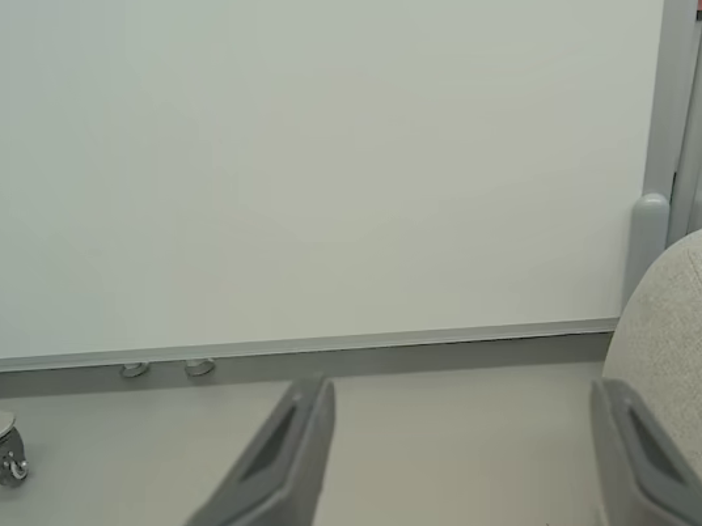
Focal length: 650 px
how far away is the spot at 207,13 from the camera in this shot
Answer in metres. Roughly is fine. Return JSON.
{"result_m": 0.69}
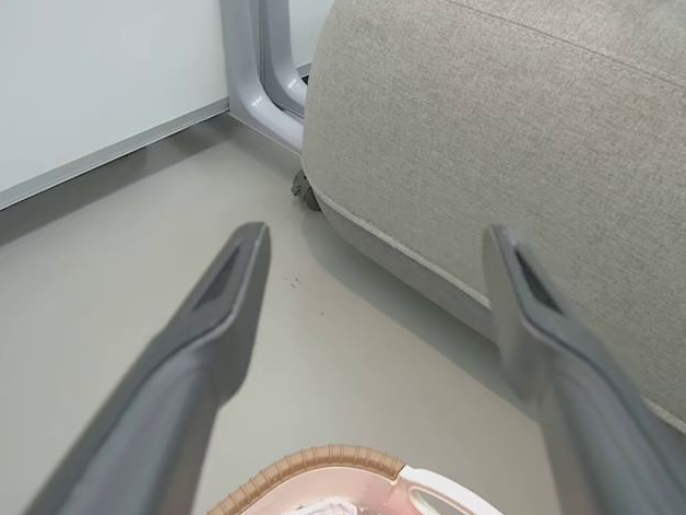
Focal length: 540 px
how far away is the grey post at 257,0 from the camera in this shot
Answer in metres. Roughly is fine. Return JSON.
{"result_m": 0.72}
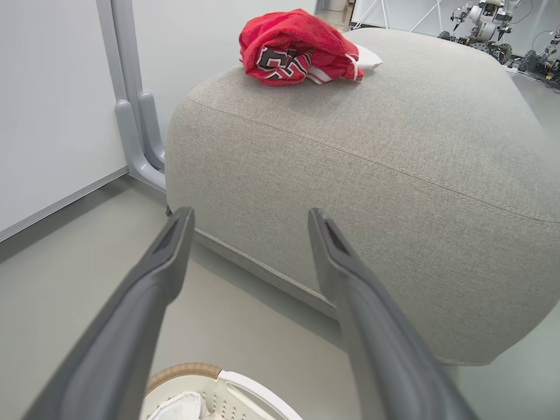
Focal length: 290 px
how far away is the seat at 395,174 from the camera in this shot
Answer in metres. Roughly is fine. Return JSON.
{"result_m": 0.34}
